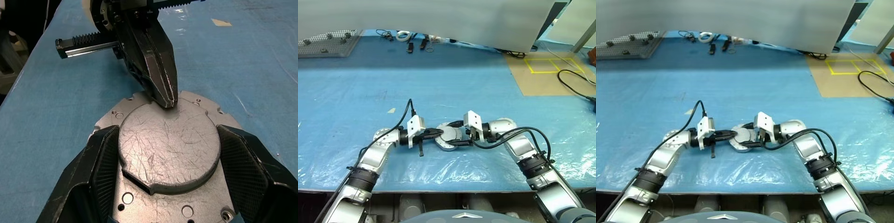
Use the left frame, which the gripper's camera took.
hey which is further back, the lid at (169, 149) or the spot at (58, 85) the spot at (58, 85)
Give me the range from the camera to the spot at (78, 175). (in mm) 63 mm
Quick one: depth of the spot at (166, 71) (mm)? 106 mm
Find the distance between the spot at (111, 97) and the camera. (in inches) 7.4 in
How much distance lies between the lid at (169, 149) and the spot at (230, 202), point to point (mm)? 34 mm
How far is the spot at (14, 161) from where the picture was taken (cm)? 14.9 cm
